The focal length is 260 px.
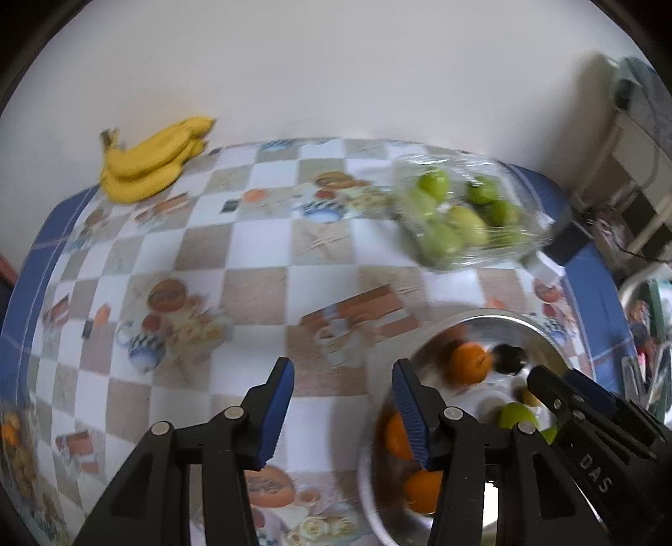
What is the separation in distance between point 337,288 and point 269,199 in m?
0.145

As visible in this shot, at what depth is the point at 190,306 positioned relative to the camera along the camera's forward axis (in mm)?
220

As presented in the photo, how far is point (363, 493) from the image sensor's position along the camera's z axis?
0.132m

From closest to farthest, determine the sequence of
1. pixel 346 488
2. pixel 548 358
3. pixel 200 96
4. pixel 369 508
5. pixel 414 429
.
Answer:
pixel 414 429 → pixel 369 508 → pixel 346 488 → pixel 548 358 → pixel 200 96

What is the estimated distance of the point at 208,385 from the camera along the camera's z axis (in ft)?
0.620

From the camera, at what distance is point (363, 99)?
31.0 cm

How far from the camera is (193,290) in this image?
22.8cm

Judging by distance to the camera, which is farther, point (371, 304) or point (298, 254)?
point (298, 254)

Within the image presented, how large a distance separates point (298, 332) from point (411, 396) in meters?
0.142

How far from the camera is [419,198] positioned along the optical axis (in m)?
0.249

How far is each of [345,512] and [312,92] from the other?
1.629ft

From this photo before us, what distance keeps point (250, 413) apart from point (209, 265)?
0.208 m

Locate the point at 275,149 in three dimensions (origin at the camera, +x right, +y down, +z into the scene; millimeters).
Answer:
(-99, -222, 340)

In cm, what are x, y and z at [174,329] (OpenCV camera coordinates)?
(-15.8, 3.3, 20.8)

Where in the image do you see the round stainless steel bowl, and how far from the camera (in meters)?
(500, 319), 0.196 meters

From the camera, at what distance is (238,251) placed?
0.250 m

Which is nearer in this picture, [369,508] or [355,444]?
[369,508]

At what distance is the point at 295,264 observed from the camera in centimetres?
24.6
